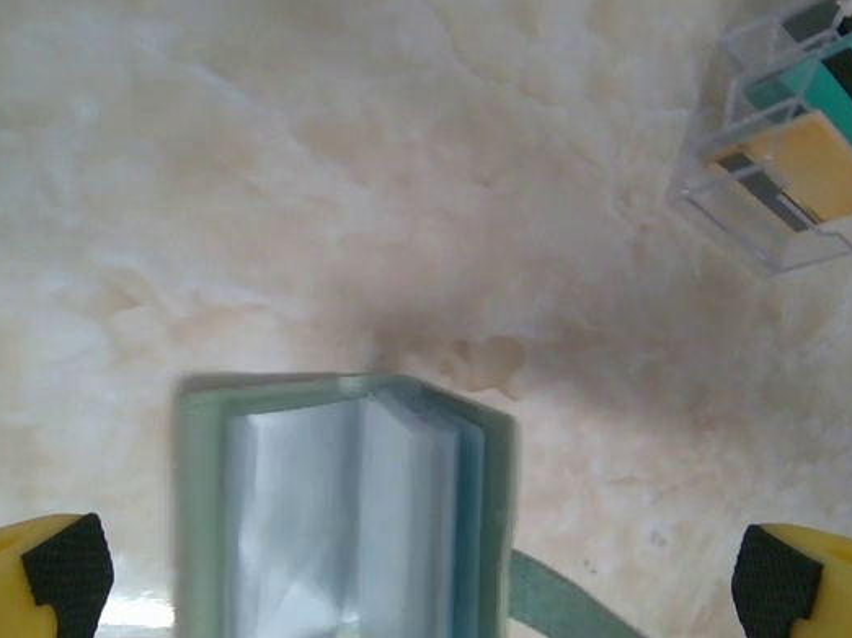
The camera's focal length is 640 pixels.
### Approach-axis distance from fingertips to the teal credit card, please.
approx. 25.2cm

### How far left/right must the TCP travel to sit in line with the teal credit card?
right 20.3cm

